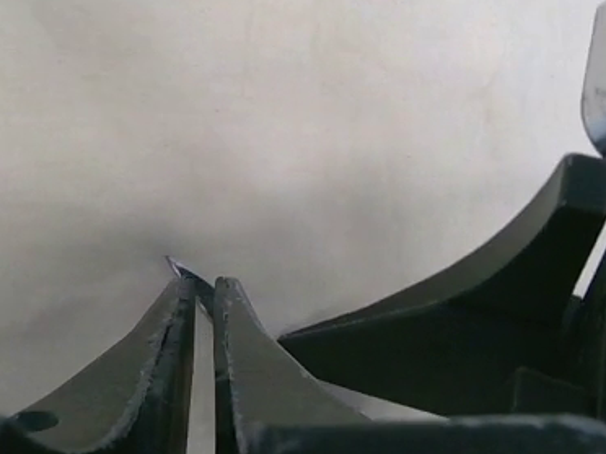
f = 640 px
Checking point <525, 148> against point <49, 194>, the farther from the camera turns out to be point <525, 148>.
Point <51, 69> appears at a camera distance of 17.8 centimeters.
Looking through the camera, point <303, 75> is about 23.7 centimeters away.
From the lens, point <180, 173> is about 20.3 centimeters away.
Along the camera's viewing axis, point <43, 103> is 17.6 centimeters out.
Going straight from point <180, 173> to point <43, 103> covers 4.8 centimeters.
